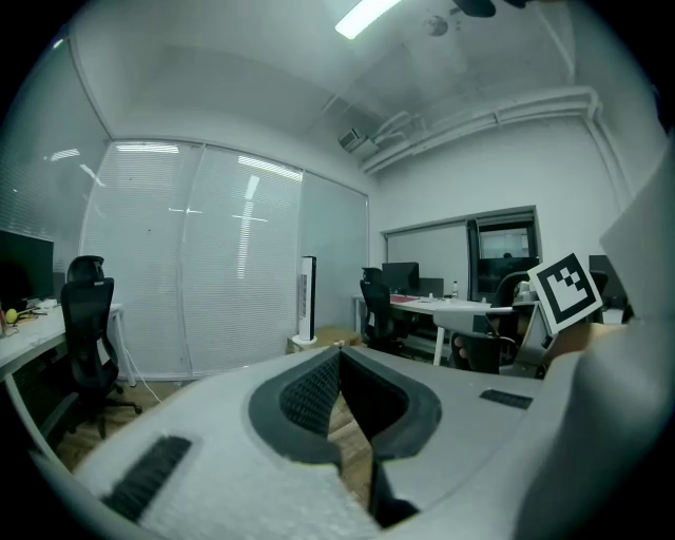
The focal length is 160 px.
In terms of distance from the camera, does pixel 383,210 exceed the tower fan? (Use missing if it's out of view.) Yes.
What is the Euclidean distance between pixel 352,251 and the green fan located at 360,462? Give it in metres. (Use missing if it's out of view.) missing
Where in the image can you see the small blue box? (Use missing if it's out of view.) missing
Pixel 311,208 and pixel 233,345: distance? Give it in metres. 1.77
